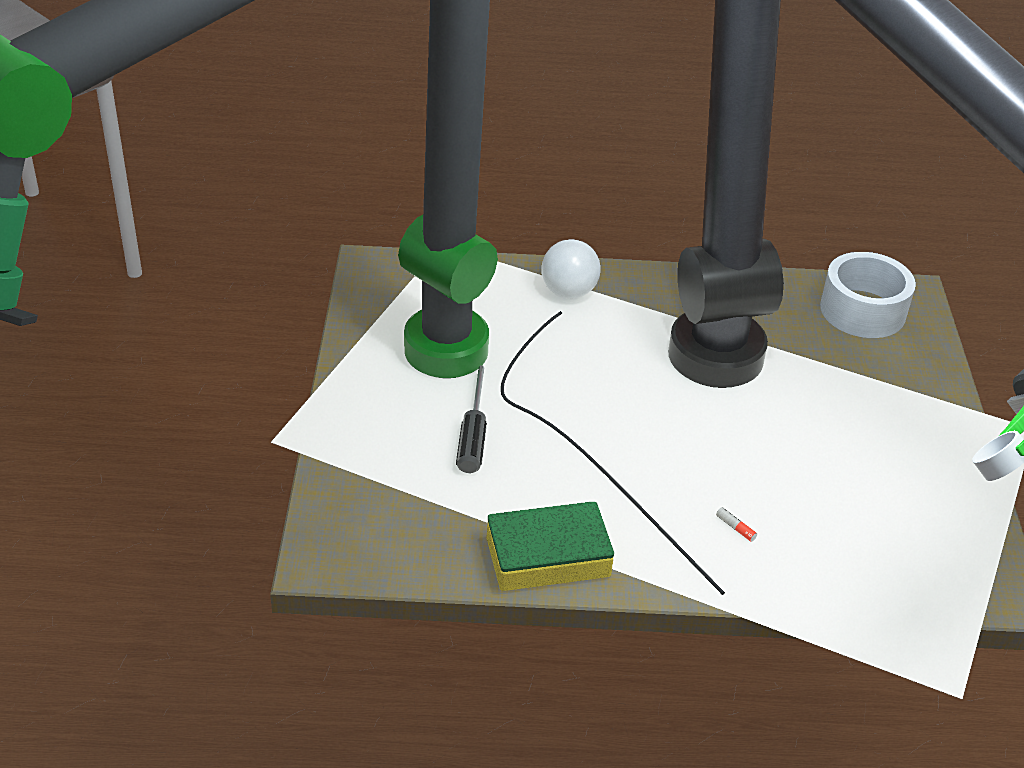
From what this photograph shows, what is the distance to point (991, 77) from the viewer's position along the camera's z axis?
114.8cm

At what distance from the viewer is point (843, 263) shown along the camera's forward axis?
5.294 ft

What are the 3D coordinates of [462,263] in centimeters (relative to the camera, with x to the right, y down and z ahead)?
(-4.9, -11.9, 140.9)

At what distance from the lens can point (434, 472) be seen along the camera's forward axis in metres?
1.401

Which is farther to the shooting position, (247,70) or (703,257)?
(247,70)

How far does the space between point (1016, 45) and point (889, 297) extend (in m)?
2.394

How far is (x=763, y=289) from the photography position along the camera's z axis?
4.752ft

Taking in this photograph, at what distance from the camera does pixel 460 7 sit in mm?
1248

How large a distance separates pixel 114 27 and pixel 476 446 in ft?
1.821

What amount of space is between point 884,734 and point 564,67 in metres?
1.982

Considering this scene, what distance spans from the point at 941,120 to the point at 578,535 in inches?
96.38

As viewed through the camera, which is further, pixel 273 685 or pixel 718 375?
pixel 273 685

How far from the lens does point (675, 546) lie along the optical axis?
1339 mm

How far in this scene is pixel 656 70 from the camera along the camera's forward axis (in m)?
3.533

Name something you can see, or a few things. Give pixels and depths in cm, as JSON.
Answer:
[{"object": "sponge", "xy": [549, 545], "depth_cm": 129.1}]

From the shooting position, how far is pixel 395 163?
3.167m

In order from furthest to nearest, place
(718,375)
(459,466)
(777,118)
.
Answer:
(777,118) > (718,375) > (459,466)

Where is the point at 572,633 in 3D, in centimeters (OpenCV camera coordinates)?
(9.4, 38.6, 220.1)
